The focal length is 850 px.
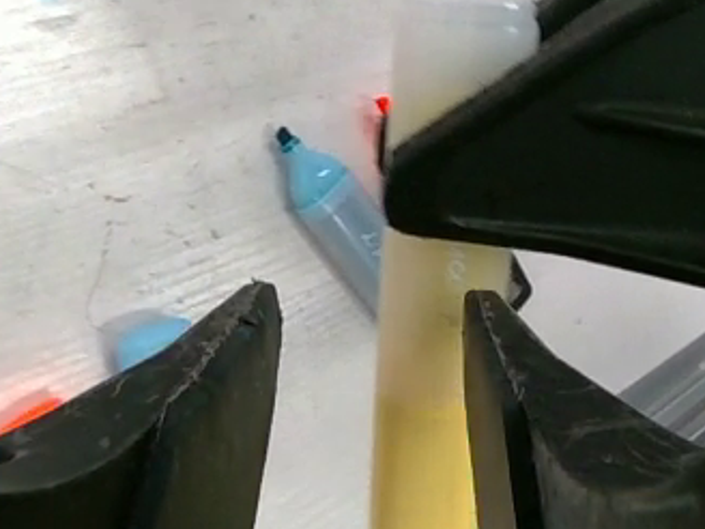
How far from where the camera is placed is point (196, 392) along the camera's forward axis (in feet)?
0.323

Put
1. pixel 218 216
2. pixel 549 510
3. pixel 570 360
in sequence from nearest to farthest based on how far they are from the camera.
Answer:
1. pixel 549 510
2. pixel 218 216
3. pixel 570 360

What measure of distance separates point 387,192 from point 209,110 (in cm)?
14.5

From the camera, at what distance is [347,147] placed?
0.296m

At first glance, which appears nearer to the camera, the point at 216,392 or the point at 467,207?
the point at 216,392

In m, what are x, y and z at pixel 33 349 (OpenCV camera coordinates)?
(-0.091, 0.024, 0.247)

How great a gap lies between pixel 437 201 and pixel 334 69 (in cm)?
16.6

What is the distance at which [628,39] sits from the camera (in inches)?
4.85

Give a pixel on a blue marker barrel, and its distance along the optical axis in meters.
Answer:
[329,216], 0.280 meters

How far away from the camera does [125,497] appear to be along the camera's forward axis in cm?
7.5

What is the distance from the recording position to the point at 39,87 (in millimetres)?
244

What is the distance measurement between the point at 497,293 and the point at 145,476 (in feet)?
0.285

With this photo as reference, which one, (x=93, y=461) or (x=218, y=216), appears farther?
(x=218, y=216)

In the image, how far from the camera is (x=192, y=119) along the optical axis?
0.267 metres

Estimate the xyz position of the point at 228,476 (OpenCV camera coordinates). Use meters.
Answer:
(-0.016, 0.028, 0.115)

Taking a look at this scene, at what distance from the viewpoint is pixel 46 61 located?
0.800 feet

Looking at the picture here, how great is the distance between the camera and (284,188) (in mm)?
285

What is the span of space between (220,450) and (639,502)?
7.4 centimetres
